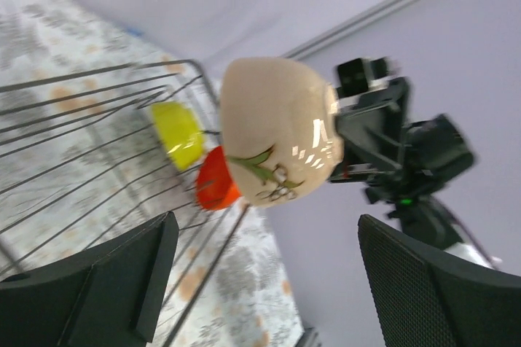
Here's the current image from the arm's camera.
Suppose a robot must pull the yellow-green bowl at pixel (176, 125), not push it, so it ends up further off-centre in the image. Which side of the yellow-green bowl at pixel (176, 125) should the gripper hold, right or left?
[A] right
[B] left
=> [B]
If something struck the yellow-green bowl at pixel (176, 125) on its right as seen in the photo, would the yellow-green bowl at pixel (176, 125) move toward the middle or the edge of the frame?
[A] the edge
[B] the middle
=> [A]
